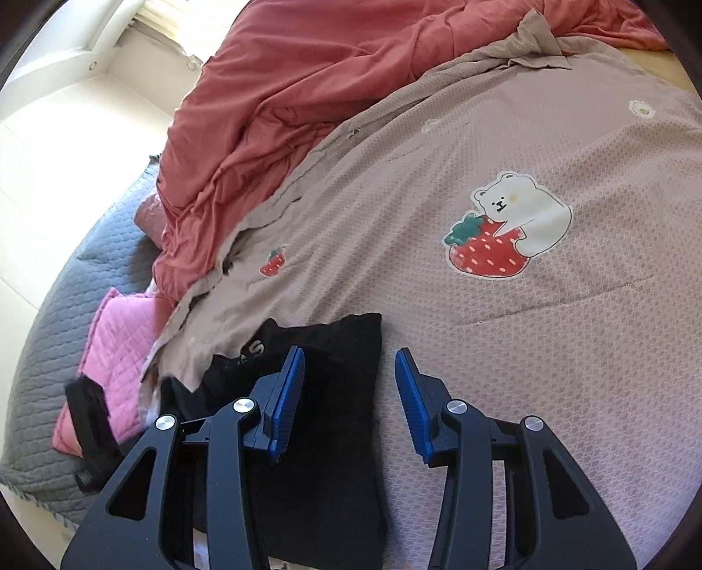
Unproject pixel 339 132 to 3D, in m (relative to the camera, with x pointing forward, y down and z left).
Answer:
(0.368, -0.243, 0.014)

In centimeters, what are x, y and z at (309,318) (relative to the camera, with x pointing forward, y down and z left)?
(26.7, 2.9, 3.9)

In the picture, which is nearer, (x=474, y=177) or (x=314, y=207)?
(x=474, y=177)

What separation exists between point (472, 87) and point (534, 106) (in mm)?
116

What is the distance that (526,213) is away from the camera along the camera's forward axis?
148 millimetres

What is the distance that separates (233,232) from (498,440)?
52.1 centimetres

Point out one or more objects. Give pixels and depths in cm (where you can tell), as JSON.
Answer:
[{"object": "garment", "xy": [333, 394], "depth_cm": 17.7}, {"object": "bedspread", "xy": [526, 329], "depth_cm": 12.3}, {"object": "pink quilted pillow", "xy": [114, 333]}, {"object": "crumpled red duvet", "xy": [306, 88], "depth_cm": 36.5}, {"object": "grey quilted mat", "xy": [52, 350]}]

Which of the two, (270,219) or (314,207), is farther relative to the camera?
(270,219)

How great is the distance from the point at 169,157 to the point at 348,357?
2.094 ft

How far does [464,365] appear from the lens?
142 millimetres

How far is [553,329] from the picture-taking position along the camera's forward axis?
4.40 inches

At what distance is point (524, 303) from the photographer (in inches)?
5.12

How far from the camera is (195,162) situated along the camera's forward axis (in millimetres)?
488

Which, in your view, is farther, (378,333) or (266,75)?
(266,75)

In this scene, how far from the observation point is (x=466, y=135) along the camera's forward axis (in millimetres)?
231

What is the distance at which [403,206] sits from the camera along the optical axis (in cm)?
24.8

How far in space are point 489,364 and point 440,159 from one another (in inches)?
8.18

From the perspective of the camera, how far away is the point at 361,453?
146 millimetres
